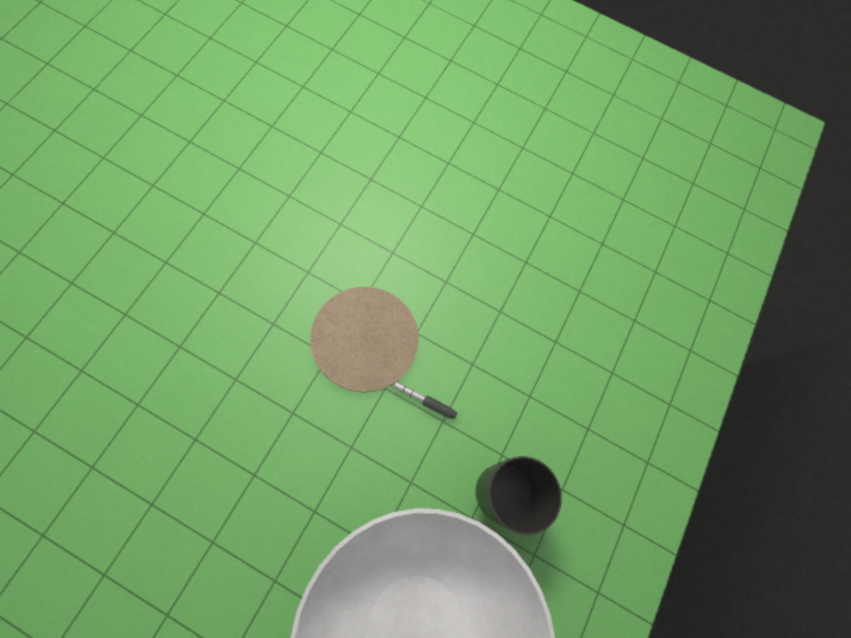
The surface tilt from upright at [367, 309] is 90 deg.
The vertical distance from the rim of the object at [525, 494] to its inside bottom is 6 centimetres.
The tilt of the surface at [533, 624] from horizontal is 68 deg.
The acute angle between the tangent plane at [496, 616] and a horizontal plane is 45 deg.
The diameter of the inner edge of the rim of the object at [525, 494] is 5 centimetres.
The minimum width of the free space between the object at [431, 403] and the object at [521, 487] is 5 centimetres.
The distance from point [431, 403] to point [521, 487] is 10 centimetres.
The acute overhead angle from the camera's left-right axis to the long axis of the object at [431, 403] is 26 deg.
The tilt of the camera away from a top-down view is 18 deg.
